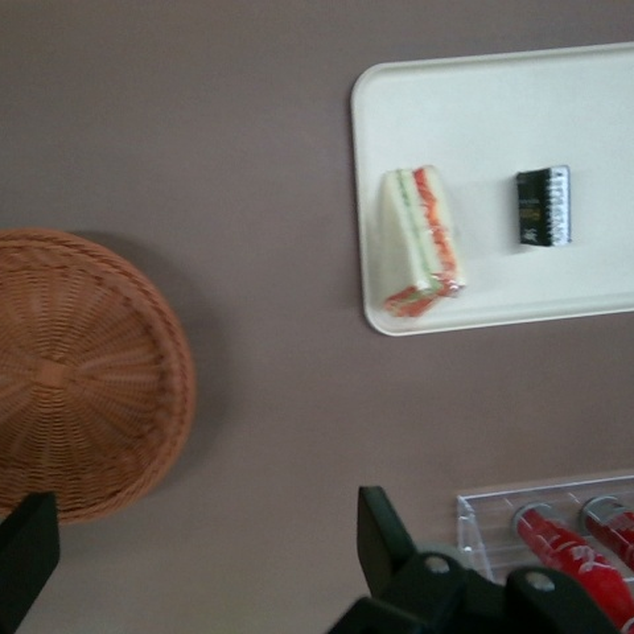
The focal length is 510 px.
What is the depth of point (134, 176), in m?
0.503
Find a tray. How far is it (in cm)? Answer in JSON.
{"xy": [605, 111], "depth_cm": 51.1}
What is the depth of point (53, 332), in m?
0.513
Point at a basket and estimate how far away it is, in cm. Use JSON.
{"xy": [38, 373], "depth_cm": 52.2}
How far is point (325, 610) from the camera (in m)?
0.618
